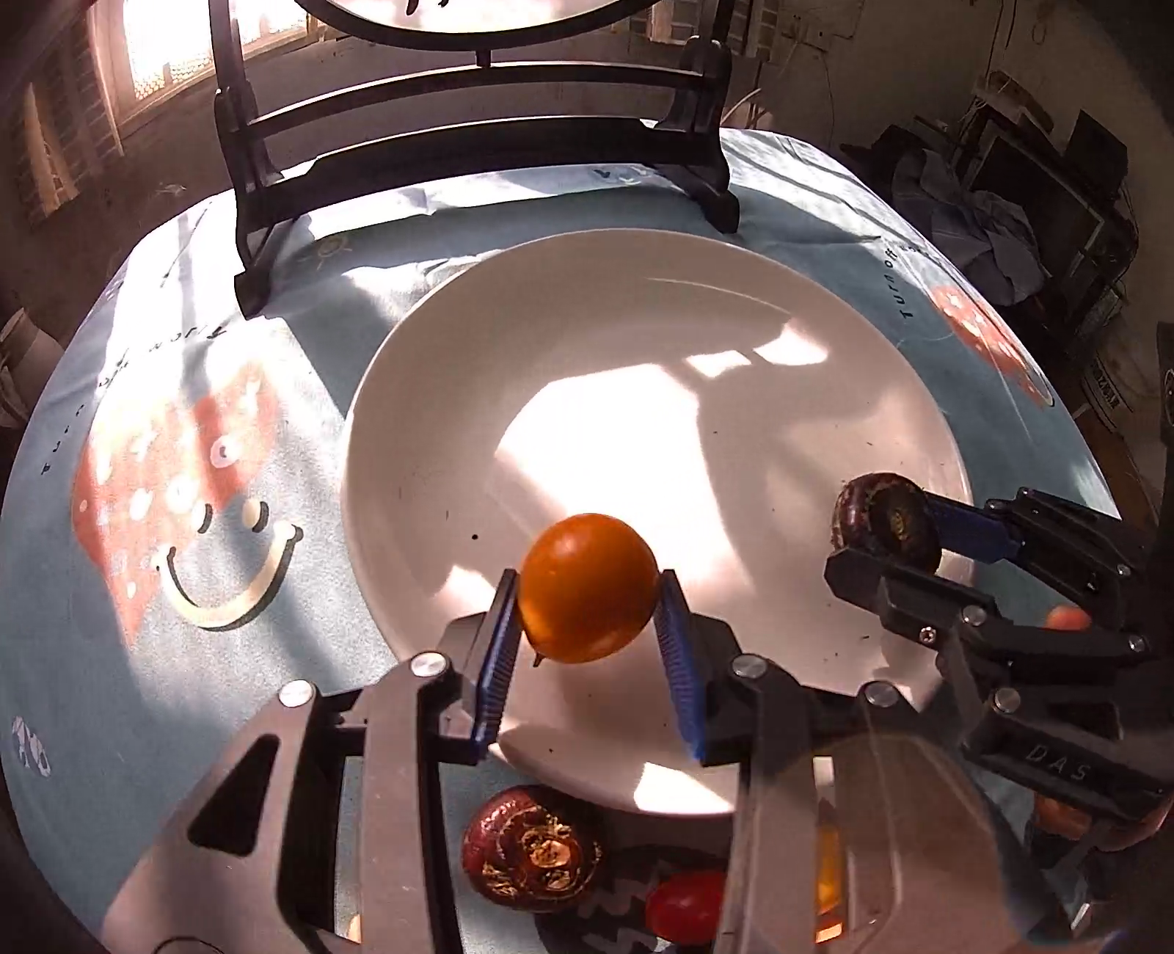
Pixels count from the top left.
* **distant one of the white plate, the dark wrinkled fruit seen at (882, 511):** The white plate.
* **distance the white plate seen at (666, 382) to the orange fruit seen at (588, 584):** 4.8 in.
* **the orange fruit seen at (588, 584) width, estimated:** 1.4 in.
